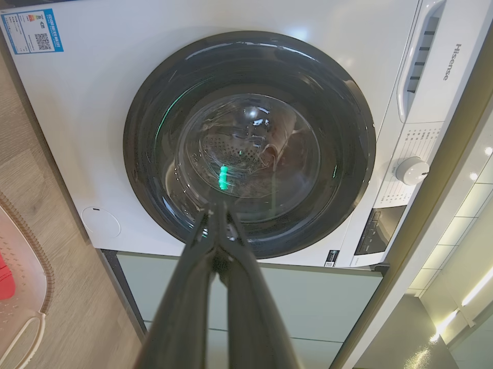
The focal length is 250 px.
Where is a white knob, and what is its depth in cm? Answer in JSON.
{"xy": [411, 171], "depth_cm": 46.2}
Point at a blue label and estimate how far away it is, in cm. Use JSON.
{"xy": [33, 30], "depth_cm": 43.6}
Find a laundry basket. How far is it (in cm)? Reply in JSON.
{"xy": [31, 256], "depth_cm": 41.1}
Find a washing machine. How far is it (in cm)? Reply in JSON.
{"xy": [101, 102], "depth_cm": 49.0}
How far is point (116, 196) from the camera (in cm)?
61.9
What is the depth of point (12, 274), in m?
0.416
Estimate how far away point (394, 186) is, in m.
0.502
